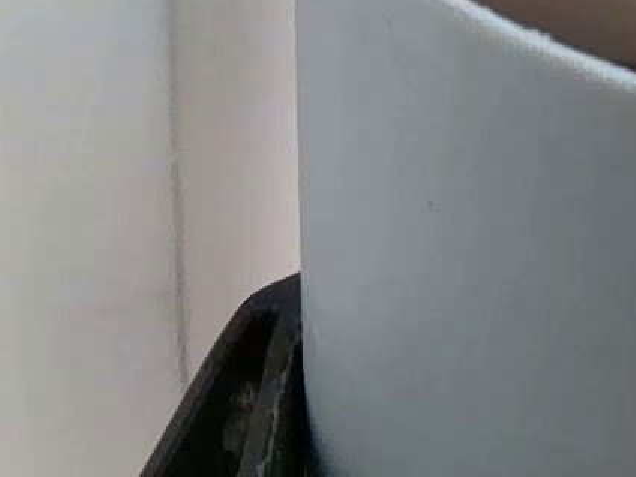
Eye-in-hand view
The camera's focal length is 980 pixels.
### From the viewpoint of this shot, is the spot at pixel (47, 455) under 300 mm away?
Yes.

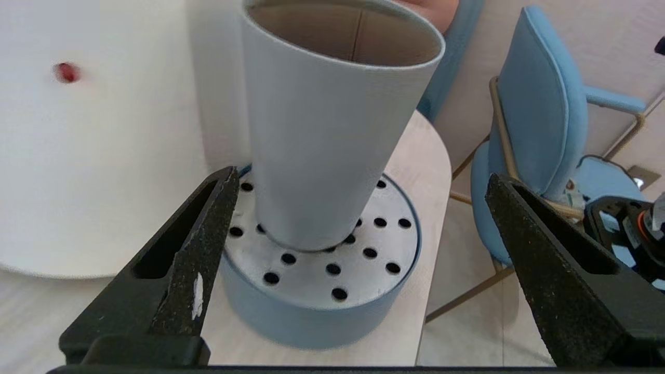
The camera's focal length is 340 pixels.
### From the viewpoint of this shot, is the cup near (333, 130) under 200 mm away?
Yes.

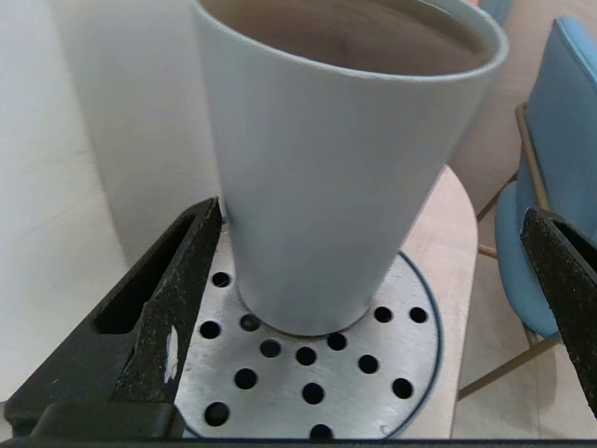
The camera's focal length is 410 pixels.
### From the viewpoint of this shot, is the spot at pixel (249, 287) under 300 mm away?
Yes.

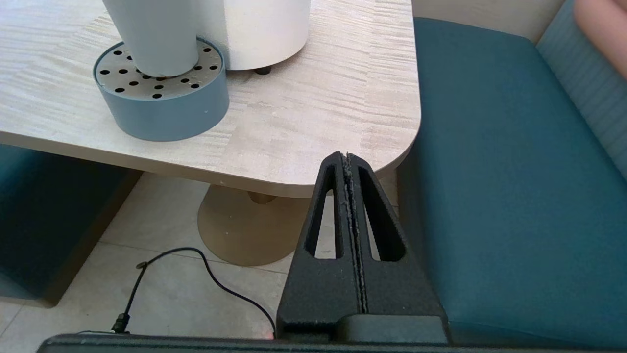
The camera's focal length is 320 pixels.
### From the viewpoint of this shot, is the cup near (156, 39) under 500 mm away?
Yes.

